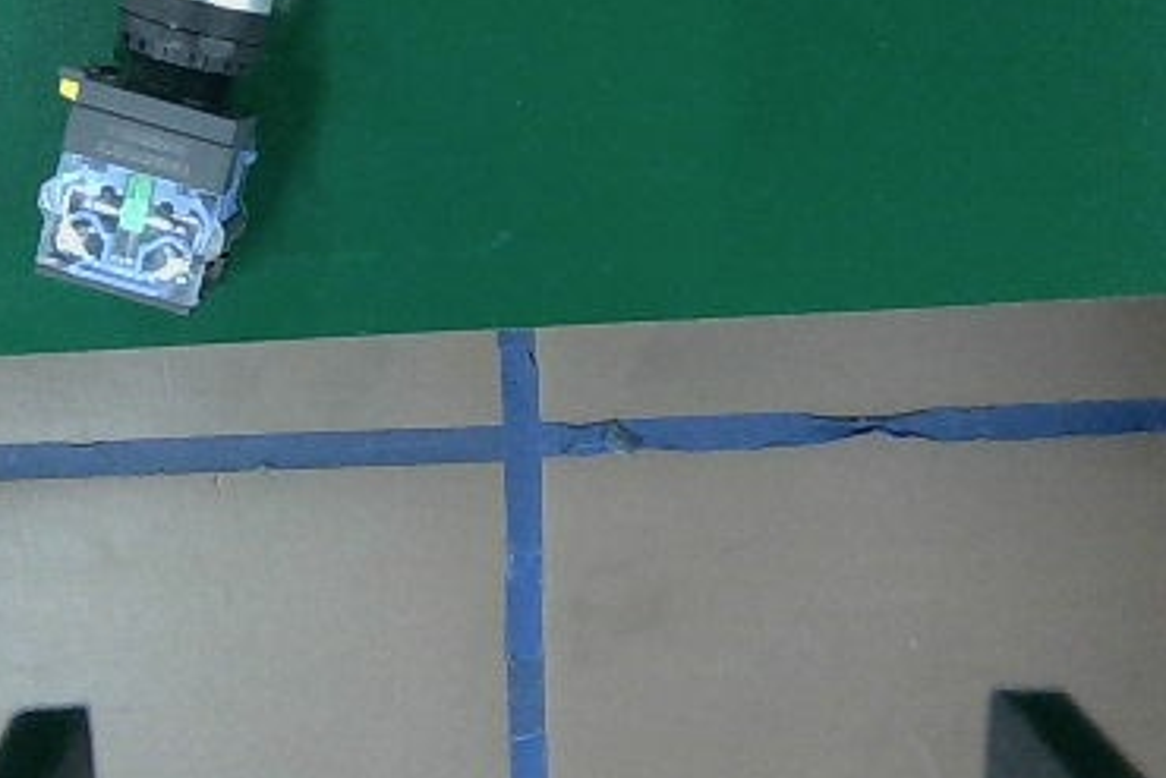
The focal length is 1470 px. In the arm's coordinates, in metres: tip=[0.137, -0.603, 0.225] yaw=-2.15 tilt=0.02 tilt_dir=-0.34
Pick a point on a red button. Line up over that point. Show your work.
Red button: at (181, 102)
Going straight down, the gripper lands at: (474, 340)
Error right in the image ≈ -0.060 m
Error up in the image ≈ 0.067 m
Image right, in the arm's axes = (cos(yaw), sin(yaw)) = (cos(-2.15), sin(-2.15)) = (-0.547, -0.837)
Image up, in the arm's axes = (-sin(yaw), cos(yaw)) = (0.837, -0.547)
Move = error right × image right + error up × image up = -0.060 × (-0.547, -0.837) + 0.067 × (0.837, -0.547) = (0.089, 0.014) m
New position = tip + move = (0.137, -0.603) + (0.089, 0.014) = (0.226, -0.589) m
Distance to move = √(0.089² + 0.014²) = 0.090 m
Lined up to begin with (within 0.02 m)? 0.090 ≥ 0.02, so no
